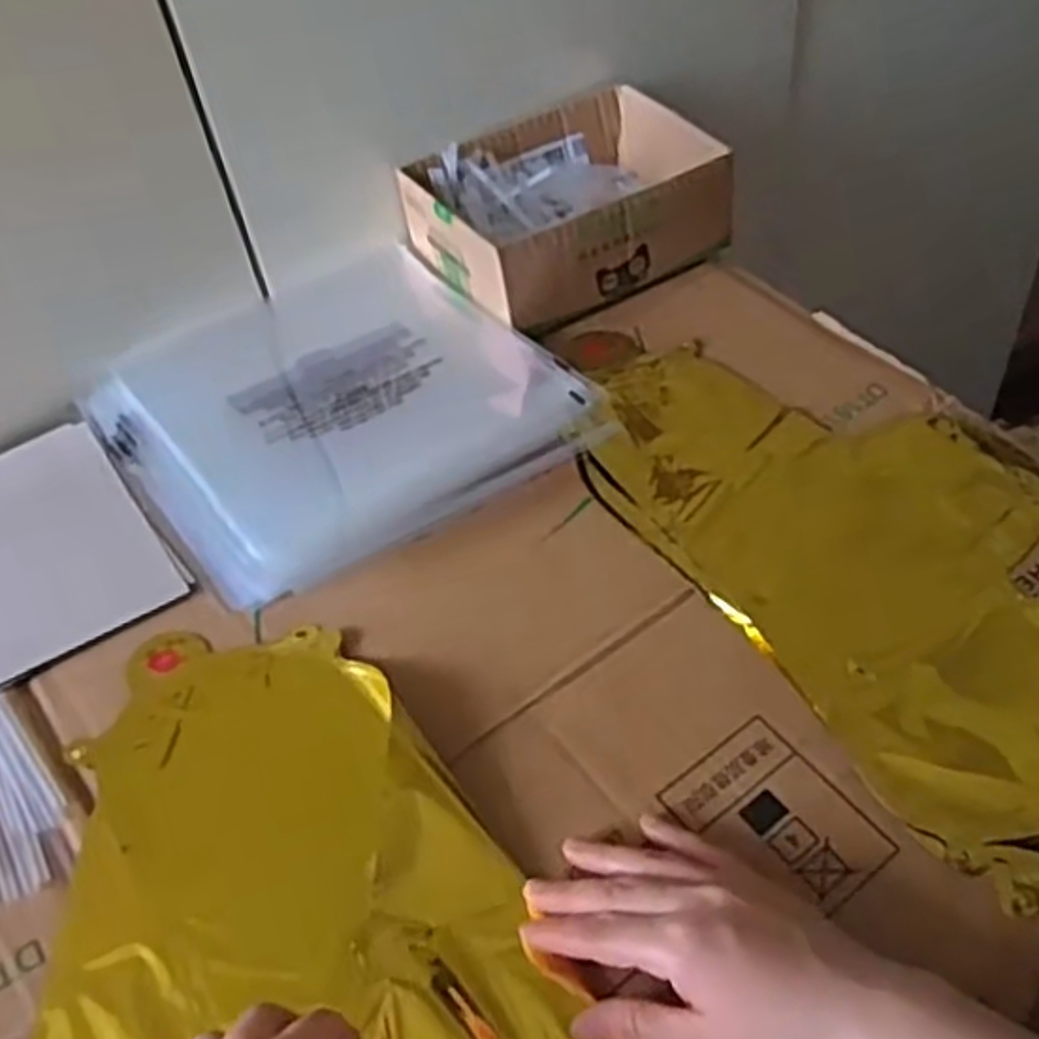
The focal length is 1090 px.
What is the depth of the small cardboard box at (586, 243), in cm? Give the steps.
Endpoints: (428, 268), (728, 148)
True size ≈ 21.7 cm
Size in the image = √((728 − 428)² + (268 − 148)²) = 323 px
Distance from the camera = focal length × true size ÷ size in the image = 1090 × 21.7 ÷ 323 = 73.2 cm
